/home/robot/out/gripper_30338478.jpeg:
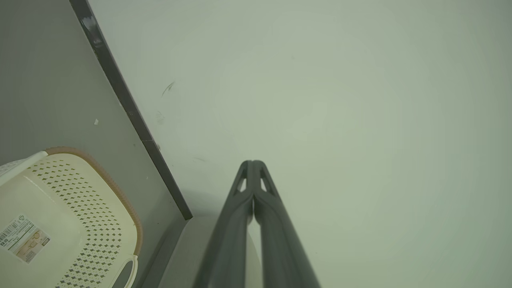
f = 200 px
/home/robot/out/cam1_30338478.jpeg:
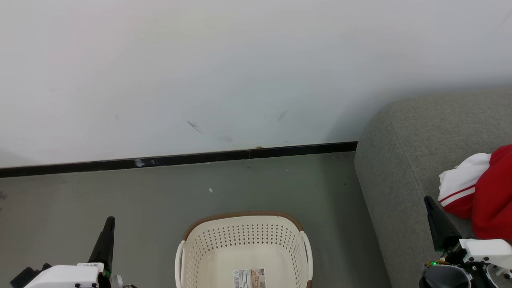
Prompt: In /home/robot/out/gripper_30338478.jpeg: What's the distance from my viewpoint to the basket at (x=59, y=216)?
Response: about 15.0 inches

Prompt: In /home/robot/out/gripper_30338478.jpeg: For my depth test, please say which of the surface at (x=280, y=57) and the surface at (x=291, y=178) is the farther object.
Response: the surface at (x=291, y=178)

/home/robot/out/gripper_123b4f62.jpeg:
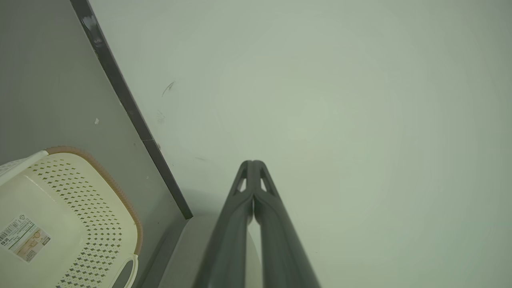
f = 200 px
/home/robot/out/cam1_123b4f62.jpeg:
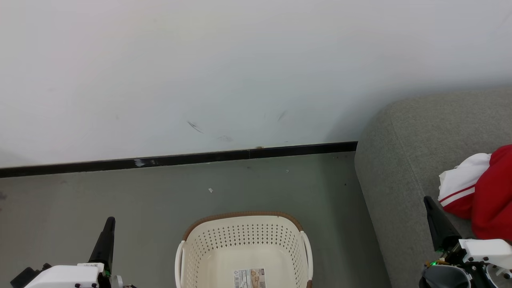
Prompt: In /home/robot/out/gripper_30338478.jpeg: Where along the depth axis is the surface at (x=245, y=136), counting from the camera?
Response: about 23.7 inches

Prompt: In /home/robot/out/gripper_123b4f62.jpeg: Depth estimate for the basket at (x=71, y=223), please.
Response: about 15.8 inches

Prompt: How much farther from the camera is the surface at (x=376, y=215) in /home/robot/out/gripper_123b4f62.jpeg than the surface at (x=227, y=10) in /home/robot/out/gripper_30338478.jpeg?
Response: 10.4 inches

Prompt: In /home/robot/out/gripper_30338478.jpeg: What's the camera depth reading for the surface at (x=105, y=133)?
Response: about 20.6 inches

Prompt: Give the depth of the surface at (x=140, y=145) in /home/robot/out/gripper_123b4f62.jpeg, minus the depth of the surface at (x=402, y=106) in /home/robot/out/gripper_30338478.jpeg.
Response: 5.7 inches

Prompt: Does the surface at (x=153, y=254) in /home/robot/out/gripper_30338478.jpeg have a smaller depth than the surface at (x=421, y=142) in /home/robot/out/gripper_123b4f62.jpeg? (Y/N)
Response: N

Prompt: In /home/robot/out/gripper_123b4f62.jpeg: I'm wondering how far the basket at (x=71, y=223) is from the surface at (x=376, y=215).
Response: about 35.6 inches

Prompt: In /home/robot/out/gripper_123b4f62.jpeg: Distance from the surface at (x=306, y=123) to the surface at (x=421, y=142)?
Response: about 13.0 inches

